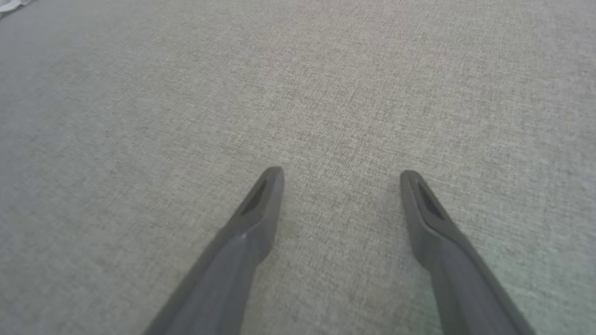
How far is it from the surface at x=73, y=108 over to the surface at x=343, y=186?
Roughly 16.6 cm.
How far is it from the surface at x=514, y=218 over to the surface at x=419, y=125?
Roughly 5.0 cm.
How far is it from the surface at x=424, y=20 over to the surface at x=416, y=28?
Roughly 1.1 cm.
